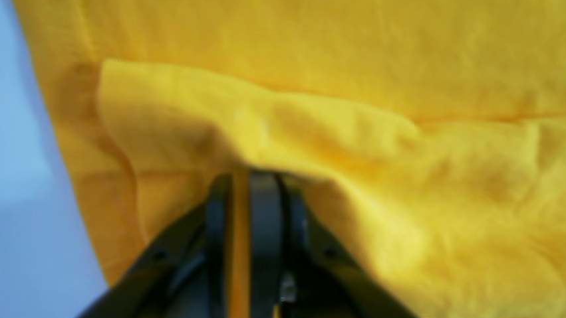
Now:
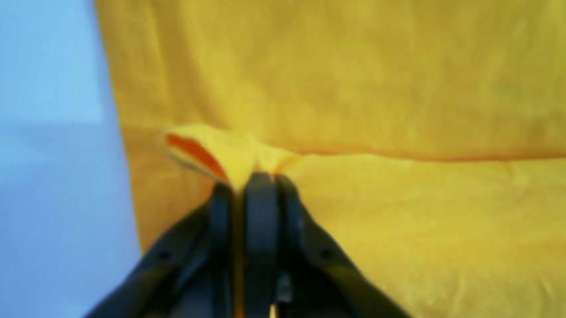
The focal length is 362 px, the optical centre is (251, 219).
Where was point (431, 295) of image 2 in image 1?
[395, 276]
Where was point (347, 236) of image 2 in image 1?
hidden
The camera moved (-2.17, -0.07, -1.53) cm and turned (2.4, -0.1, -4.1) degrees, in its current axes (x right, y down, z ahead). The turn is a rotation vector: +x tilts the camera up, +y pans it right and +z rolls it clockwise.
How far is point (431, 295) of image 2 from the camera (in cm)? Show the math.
Same point in image 1: (395, 276)
Lens distortion: small
Without the rotation = (395, 276) rotated by (-2.4, 0.1, 4.1) degrees = (392, 302)
Shift in x = 392 − 431 = -39 px
Pixels from centre = 392 − 251 = 141 px
Depth = (focal length × move right − pixels from centre × move ahead) / shift = (362 × (-2.17) − 141 × (-1.53)) / (-39) = (-785.54 − (-215.73)) / (-39) = -569.81 / (-39) = 14.6 cm
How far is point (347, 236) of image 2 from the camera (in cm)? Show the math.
Same point in image 1: hidden, so can't triangulate
Estimated depth ≈ 13.8 cm
